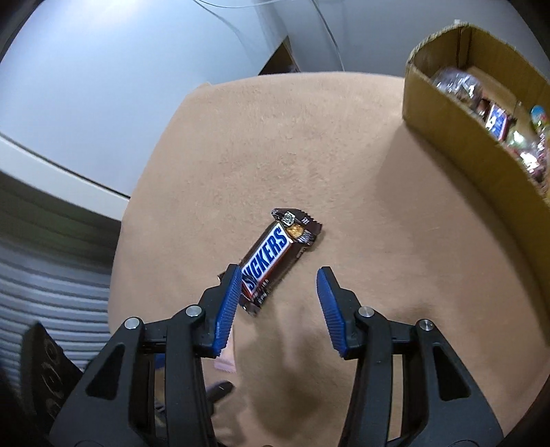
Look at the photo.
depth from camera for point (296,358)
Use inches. 5.1 in
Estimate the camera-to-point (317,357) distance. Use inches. 4.8 in
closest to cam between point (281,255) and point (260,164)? Point (281,255)
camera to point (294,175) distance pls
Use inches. 6.8 in
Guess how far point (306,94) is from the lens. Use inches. 7.6 in
